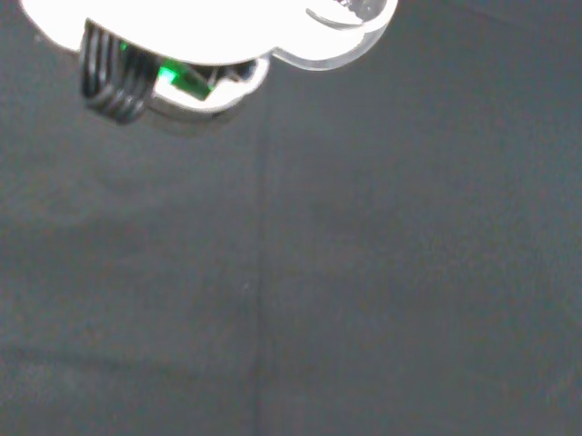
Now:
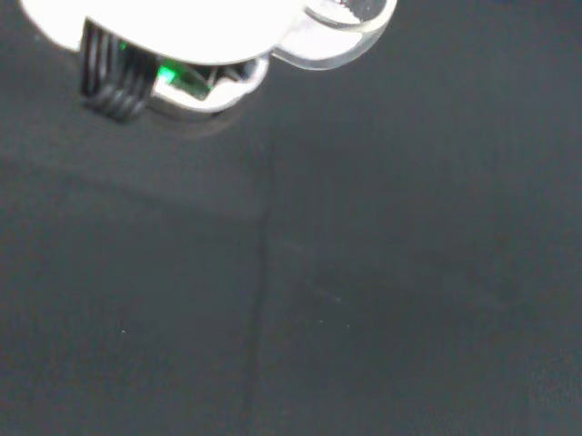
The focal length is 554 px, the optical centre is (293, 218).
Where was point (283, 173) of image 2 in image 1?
[278, 314]
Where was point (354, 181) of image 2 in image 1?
[365, 311]
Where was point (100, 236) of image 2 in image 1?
[57, 419]
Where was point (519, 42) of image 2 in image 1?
[545, 132]
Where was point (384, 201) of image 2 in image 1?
[405, 330]
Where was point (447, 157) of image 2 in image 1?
[478, 268]
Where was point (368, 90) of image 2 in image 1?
[373, 207]
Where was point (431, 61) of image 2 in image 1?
[443, 167]
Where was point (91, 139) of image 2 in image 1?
[53, 307]
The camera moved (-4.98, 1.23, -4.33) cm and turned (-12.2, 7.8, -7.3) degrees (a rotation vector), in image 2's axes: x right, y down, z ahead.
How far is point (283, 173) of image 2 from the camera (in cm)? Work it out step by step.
Match in image 1: (278, 314)
Lens distortion: small
Corrected for the turn = (278, 314) rotated by (12.2, -7.8, 7.3) degrees = (198, 188)
Disparity in x = 198 - 283 = -85 px
Pixels from centre = 198 - 293 = -95 px
Depth = (focal length × move right - pixels from centre × move ahead) / disparity = (554 × (-4.98) - (-95) × (-4.33)) / (-85) = (-2758.92 - 411.35) / (-85) = -3170.27 / (-85) = 37.3 cm
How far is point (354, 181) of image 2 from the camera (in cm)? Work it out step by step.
Match in image 1: (365, 311)
Lens distortion: small
Corrected for the turn = (365, 311) rotated by (12.2, -7.8, 7.3) degrees = (284, 195)
Disparity in x = 284 - 354 = -70 px
Pixels from centre = 284 - 293 = -9 px
Depth = (focal length × move right - pixels from centre × move ahead) / disparity = (554 × (-4.98) - (-9) × (-4.33)) / (-70) = (-2758.92 - 38.97) / (-70) = -2797.89 / (-70) = 40.0 cm
